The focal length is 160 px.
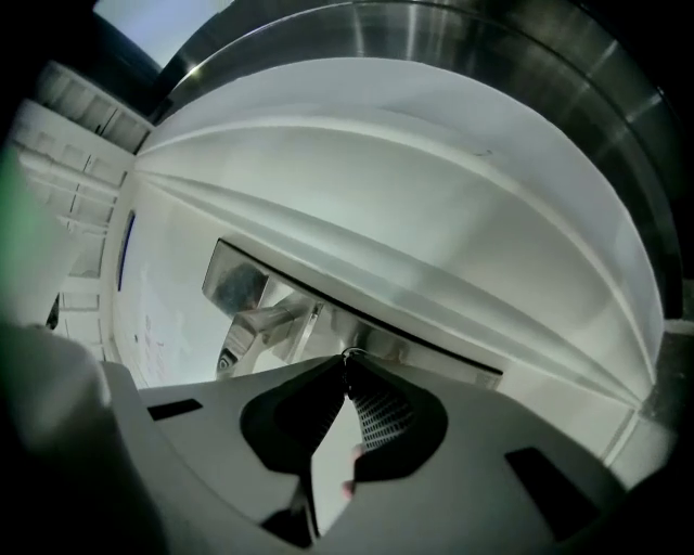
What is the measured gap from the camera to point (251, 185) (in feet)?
0.39

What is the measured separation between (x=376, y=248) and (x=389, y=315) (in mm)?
59

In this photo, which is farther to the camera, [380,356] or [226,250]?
[226,250]

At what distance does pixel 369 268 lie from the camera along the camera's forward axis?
106 millimetres

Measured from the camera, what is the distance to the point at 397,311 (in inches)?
5.08

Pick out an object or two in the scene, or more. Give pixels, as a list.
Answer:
- key (349, 350)

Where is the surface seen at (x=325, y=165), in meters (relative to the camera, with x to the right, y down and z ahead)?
(-0.016, -0.078, 0.100)

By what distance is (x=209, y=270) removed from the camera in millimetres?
163

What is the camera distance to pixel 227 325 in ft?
0.53

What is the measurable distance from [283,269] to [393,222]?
0.11m

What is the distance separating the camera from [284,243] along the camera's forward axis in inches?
4.65

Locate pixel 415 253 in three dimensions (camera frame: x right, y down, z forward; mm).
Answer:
(42, -15, 97)

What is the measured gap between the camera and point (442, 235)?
0.09 m

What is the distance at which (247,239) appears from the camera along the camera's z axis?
0.519 feet

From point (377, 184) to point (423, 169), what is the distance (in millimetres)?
30

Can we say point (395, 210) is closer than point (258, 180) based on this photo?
Yes

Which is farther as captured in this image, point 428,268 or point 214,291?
point 214,291

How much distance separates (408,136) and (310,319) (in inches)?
5.94
